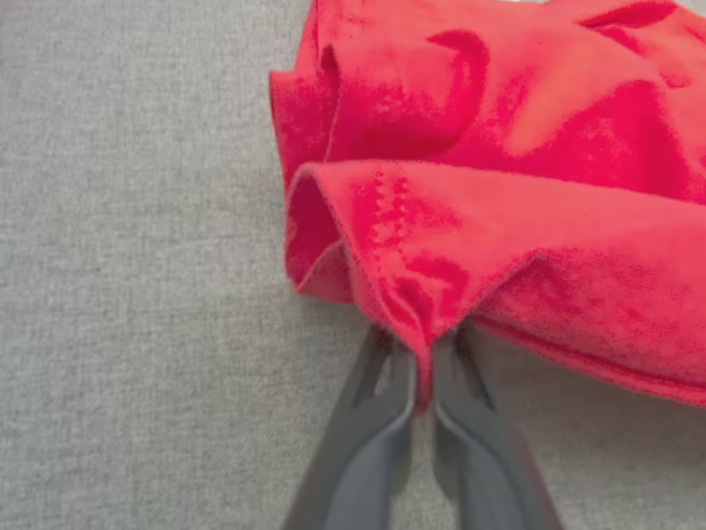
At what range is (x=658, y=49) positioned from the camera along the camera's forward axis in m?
0.22

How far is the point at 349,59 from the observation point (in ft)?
0.49

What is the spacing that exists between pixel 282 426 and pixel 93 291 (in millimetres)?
64

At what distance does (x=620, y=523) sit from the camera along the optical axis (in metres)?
0.14

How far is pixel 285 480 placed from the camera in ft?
0.47

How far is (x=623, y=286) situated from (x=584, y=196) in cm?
2.4

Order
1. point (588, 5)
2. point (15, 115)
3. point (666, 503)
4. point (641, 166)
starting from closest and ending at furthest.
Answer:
point (666, 503)
point (641, 166)
point (15, 115)
point (588, 5)

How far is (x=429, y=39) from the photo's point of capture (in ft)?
0.55

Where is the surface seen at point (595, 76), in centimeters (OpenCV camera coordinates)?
(7.1, -5.6, 17.0)

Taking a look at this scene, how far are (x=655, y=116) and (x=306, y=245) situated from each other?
10.9 centimetres

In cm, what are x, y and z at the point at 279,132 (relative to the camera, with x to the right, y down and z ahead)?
(-1.9, -3.5, 15.8)

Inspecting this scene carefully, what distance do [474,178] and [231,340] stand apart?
0.08m

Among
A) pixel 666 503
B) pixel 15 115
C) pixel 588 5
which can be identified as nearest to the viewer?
pixel 666 503

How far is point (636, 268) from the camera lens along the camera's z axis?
13.1 centimetres

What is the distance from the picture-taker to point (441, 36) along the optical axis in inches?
6.66

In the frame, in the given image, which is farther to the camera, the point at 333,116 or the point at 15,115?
the point at 15,115

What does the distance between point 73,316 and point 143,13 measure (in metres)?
0.13

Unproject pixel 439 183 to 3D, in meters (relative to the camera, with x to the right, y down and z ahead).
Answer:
(0.019, -0.018, 0.130)

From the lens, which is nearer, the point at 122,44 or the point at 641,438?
the point at 641,438

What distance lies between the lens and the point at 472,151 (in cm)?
16.0

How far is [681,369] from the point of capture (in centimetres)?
13.5

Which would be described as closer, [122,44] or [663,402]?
[663,402]

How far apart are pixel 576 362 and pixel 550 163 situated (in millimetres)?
58
